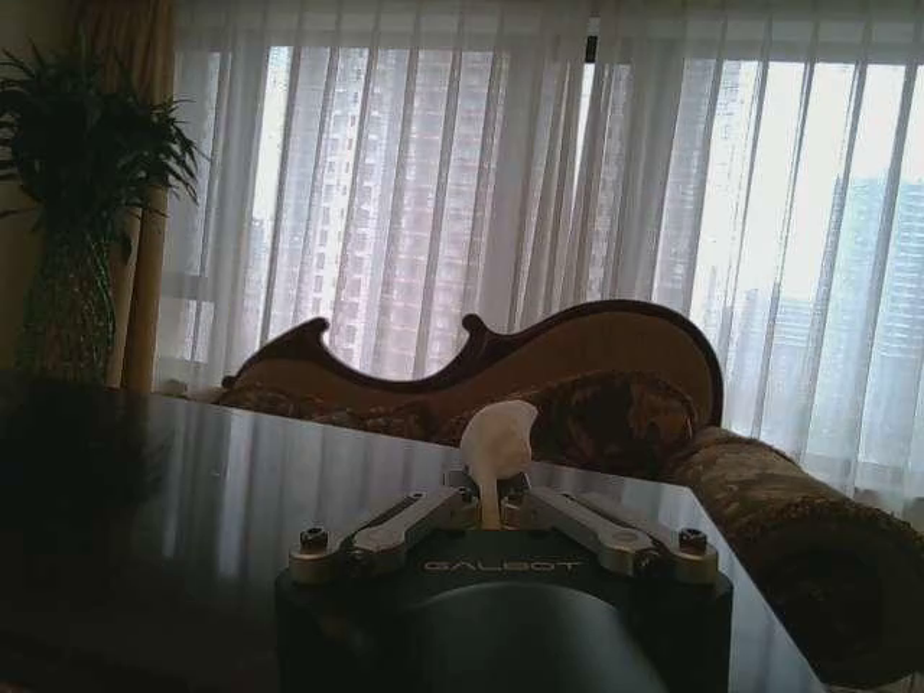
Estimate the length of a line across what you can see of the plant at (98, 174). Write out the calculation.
Actual size: about 64.1 cm
Endpoints: (98, 57), (98, 241)
Apparent size = 241 - 57 = 184 px
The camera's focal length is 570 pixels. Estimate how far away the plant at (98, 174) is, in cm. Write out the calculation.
Distance from the camera = focal length * actual size / apparent size = 570 * 64.1 / 184 = 198.6 cm
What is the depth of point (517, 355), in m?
1.858
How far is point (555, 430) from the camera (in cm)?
156.5
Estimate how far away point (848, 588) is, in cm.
87.7
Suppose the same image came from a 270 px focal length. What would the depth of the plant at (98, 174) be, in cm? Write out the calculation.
Distance from the camera = focal length * actual size / apparent size = 270 * 64.1 / 184 = 94.1 cm
